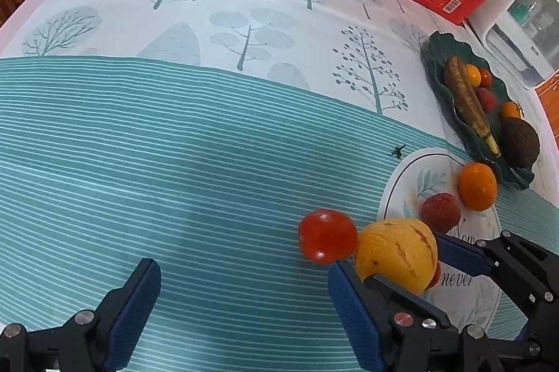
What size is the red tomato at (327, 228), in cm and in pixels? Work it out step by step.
True span ≈ 3.1 cm
Opposite edges: (327, 209), (327, 264)
Apparent span = 264 - 209 = 55 px
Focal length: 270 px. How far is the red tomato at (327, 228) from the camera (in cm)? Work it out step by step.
Distance = focal length * true span / apparent span = 270 * 3.1 / 55 = 15.2 cm
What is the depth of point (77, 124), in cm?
17.3
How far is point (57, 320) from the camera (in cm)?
13.1
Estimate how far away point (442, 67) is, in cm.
22.5
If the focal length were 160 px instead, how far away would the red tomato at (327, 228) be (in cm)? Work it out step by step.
Distance = focal length * true span / apparent span = 160 * 3.1 / 55 = 9.0 cm
